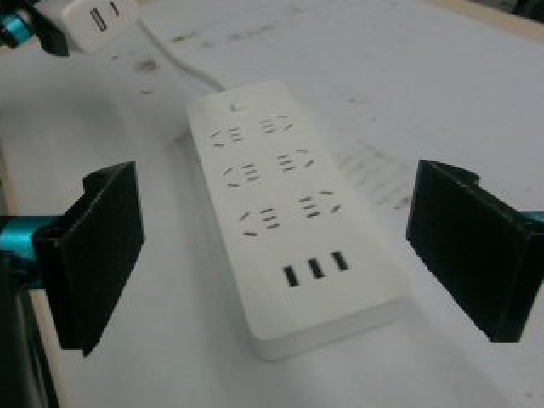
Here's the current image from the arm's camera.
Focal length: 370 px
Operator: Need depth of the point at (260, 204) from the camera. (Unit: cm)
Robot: Depth: 22.9 centimetres.
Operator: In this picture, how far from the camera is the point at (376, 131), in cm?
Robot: 31.3 centimetres or so.
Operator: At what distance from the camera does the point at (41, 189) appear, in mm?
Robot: 292 millimetres.
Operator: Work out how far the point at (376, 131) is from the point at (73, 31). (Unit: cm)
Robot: About 23.1 centimetres.
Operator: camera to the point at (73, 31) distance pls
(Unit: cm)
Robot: About 19.6 centimetres from the camera.
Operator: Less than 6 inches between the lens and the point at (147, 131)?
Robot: No.
